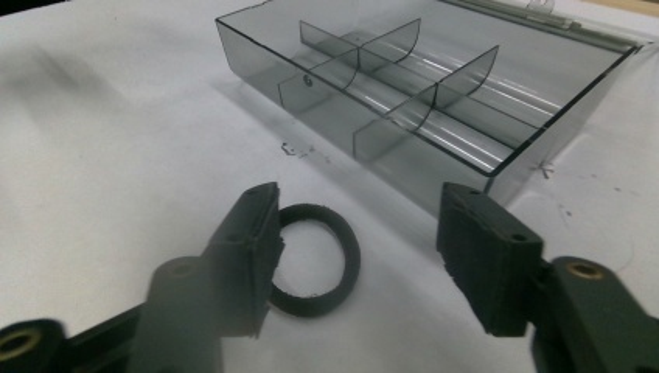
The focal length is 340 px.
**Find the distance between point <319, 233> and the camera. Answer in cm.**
Looks like 14.6 centimeters.

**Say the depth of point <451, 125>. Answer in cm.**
Looks like 17.9 centimeters.

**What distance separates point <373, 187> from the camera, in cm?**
16.2 centimeters.

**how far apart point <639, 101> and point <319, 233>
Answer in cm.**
Roughly 20.4 centimeters in a straight line.

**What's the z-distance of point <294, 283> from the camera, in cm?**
About 13.1 centimeters.

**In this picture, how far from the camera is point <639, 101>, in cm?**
About 19.6 centimeters.

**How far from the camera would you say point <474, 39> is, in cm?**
The camera is 21.0 centimeters from point <474, 39>.

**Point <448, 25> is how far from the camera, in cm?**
Estimated at 21.8 centimeters.

